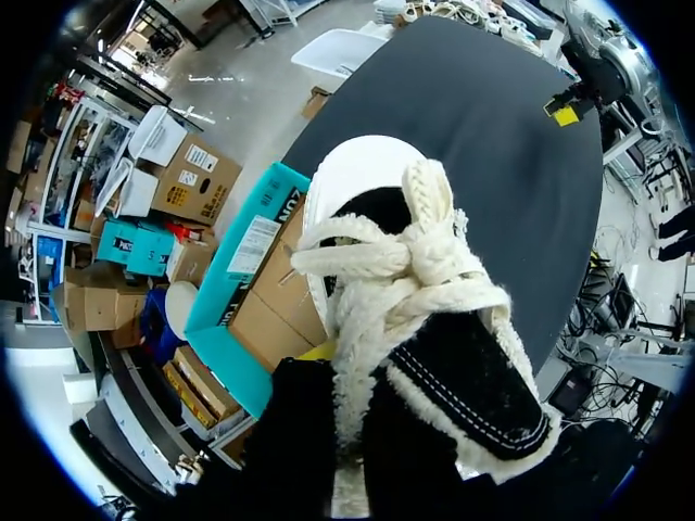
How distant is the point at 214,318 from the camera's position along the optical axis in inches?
14.88

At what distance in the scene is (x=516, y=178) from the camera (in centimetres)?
34.5

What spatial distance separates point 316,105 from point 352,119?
27.35 inches

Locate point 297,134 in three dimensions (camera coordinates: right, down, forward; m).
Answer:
(-0.350, -0.808, 1.345)

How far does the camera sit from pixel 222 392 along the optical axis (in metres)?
0.96

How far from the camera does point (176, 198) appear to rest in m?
1.06

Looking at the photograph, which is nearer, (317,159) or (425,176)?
(425,176)

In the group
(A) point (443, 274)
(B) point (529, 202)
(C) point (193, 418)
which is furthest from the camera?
(C) point (193, 418)

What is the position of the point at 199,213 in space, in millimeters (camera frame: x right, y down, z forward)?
(-1002, -283, 1276)

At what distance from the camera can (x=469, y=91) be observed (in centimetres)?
37.9

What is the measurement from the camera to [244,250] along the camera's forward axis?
14.03 inches

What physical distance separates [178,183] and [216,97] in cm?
151.5

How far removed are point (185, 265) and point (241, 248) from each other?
45.48 inches

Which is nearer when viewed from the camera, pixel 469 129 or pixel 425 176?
pixel 425 176

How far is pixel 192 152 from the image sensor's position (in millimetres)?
1017

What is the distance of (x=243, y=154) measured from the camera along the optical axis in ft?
4.77

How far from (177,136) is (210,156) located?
0.29 meters
